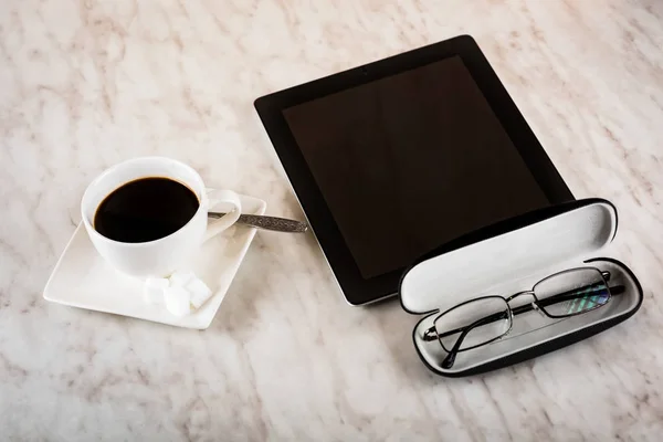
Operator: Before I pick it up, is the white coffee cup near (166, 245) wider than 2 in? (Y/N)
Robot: Y
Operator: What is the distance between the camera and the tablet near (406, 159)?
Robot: 34.3 in
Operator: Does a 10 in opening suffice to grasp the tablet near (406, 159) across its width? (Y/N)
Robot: Y
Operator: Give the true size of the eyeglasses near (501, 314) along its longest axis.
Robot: 5.6 in
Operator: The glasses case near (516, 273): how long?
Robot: 5.9 in
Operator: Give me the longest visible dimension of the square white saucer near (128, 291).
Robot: 5.6 in
